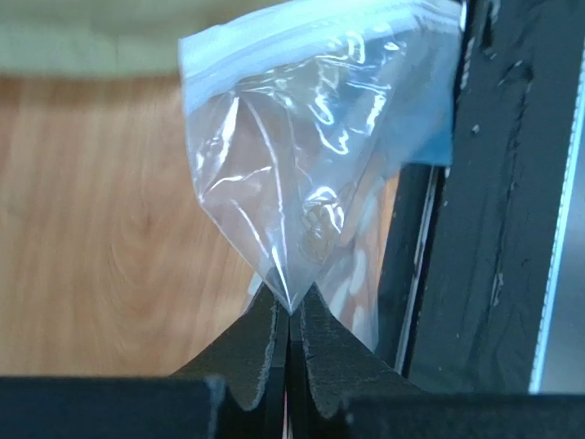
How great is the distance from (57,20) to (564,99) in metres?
0.398

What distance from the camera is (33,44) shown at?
265mm

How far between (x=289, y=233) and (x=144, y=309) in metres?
0.230

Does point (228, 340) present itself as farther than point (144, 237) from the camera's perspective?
No

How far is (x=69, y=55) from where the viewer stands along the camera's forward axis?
27.3 cm

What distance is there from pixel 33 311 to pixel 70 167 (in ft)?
0.288

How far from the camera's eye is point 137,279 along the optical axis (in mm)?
332

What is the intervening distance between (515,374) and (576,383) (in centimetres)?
7.1

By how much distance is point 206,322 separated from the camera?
0.348 m

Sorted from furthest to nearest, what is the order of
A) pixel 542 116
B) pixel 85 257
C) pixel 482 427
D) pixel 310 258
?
1. pixel 542 116
2. pixel 85 257
3. pixel 310 258
4. pixel 482 427

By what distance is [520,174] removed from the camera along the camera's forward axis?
0.435m

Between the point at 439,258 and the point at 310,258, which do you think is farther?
the point at 439,258

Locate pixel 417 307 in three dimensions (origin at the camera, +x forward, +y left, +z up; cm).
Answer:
(40.6, -9.6, -6.8)

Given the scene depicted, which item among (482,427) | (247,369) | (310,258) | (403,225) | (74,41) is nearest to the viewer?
(482,427)

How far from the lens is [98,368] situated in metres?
0.324

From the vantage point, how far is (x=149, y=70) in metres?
0.293

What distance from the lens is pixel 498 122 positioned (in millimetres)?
428

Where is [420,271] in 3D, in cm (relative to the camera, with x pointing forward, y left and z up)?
(41.0, -9.9, -4.0)

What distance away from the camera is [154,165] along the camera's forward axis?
336 millimetres

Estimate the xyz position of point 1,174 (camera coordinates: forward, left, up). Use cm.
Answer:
(30.5, 16.9, 2.6)

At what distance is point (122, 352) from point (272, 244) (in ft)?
0.781

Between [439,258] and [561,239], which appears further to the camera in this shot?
[561,239]
